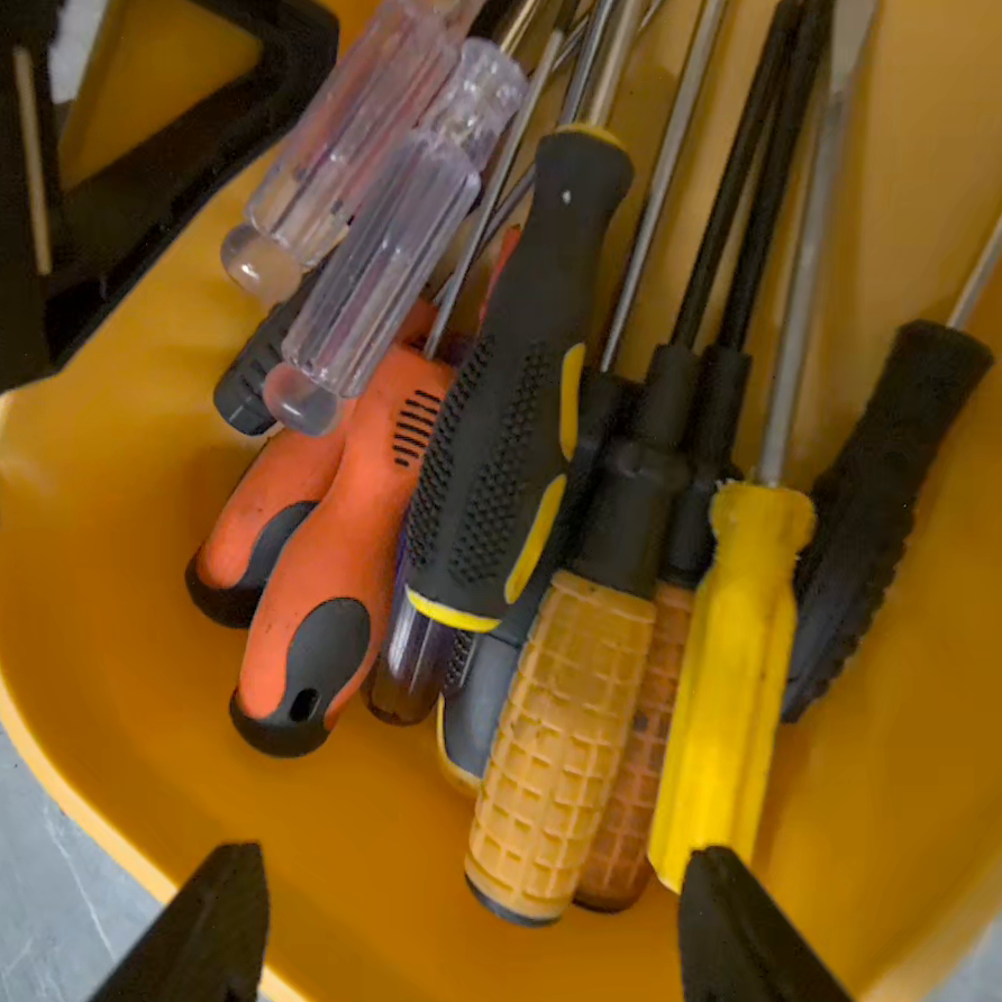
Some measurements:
What's the actual width across the black-and-yellow handle at column 506, row 430? Roughly is fine.
=> 0.02 metres
the depth at the black-and-yellow handle at column 506, row 430? Roughly is fine.
=> 0.13 metres
